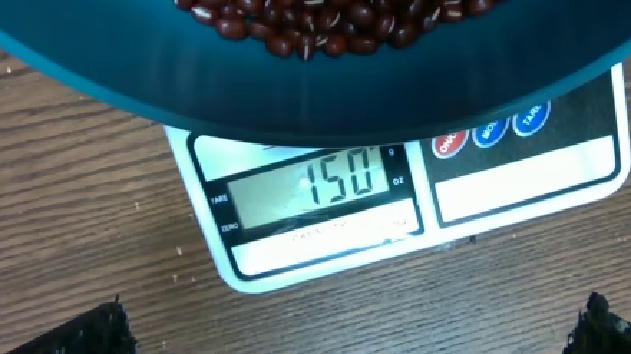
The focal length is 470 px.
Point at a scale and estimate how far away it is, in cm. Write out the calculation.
Position in the image: (310, 211)
Edge pixels: (195, 212), (628, 152)
Size in the image = √((628 − 195)² + (212 − 152)²) = 437 px
True size ≈ 15.3 cm
Distance from the camera = focal length × true size / size in the image = 470 × 15.3 / 437 = 16.5 cm
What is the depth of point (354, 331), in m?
0.185
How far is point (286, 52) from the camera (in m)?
0.121
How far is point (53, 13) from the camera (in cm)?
8.2
